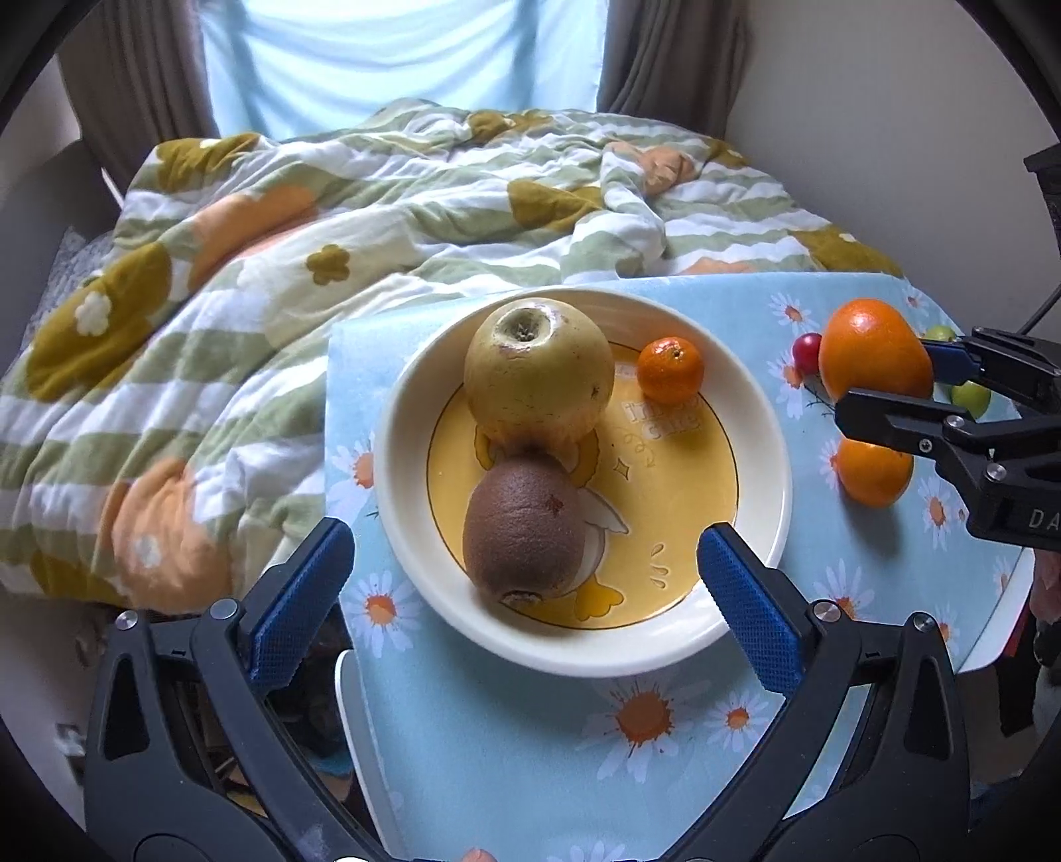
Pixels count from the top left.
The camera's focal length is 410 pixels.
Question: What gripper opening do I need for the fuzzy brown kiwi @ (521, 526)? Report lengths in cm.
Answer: I'd put it at 4.9cm.

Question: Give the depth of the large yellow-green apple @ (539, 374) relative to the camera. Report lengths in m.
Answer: Approximately 0.162m.

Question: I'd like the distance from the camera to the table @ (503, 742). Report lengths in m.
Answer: The table @ (503, 742) sits about 0.132m away.

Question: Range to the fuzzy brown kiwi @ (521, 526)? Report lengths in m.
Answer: The camera is 0.147m from the fuzzy brown kiwi @ (521, 526).

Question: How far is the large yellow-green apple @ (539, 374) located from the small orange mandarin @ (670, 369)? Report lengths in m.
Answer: About 0.080m, straight-line.

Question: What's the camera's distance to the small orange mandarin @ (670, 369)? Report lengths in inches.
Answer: Somewhere near 7.9in.

